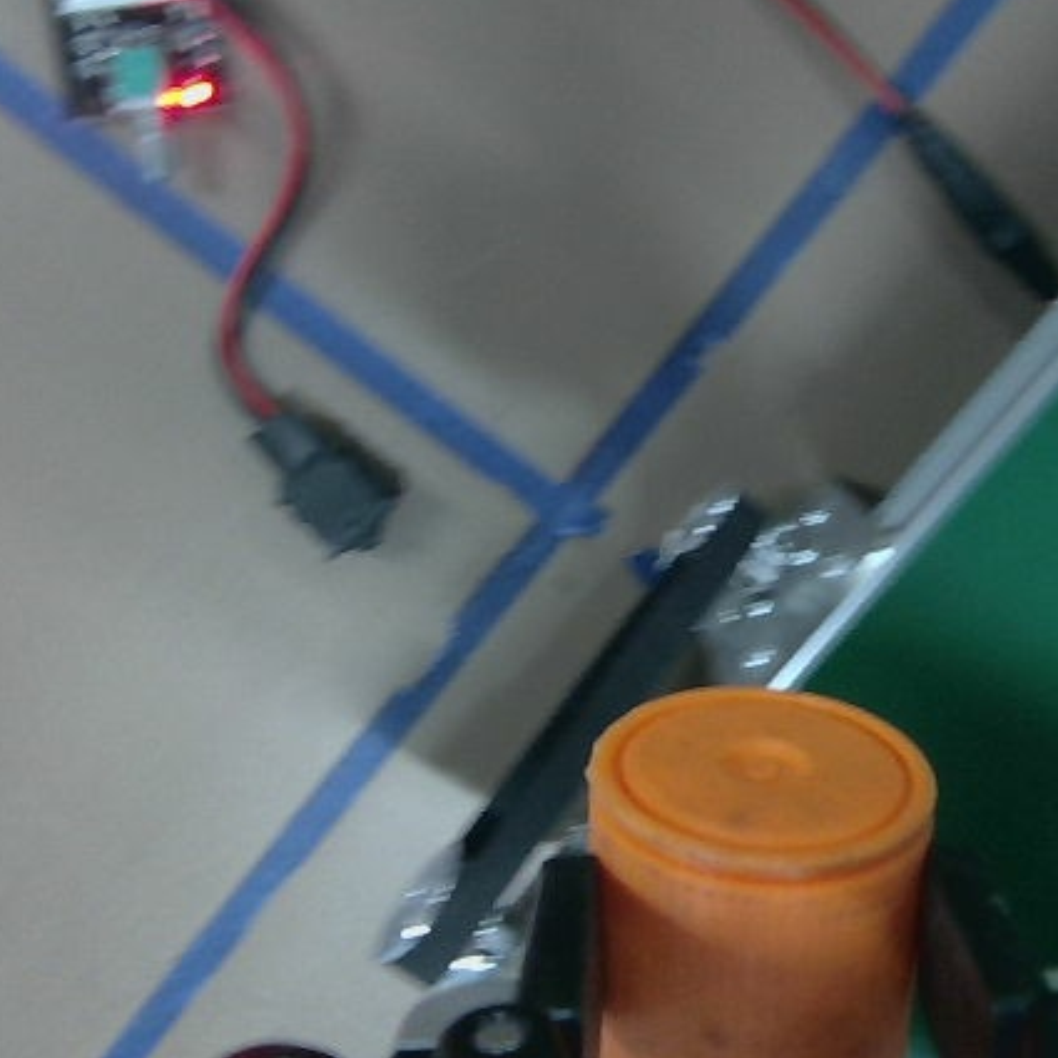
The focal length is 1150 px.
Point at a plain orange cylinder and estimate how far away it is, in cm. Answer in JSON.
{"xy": [763, 820], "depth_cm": 13.9}
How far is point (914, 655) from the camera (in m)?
0.23
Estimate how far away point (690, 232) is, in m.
0.28
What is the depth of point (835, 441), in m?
0.29
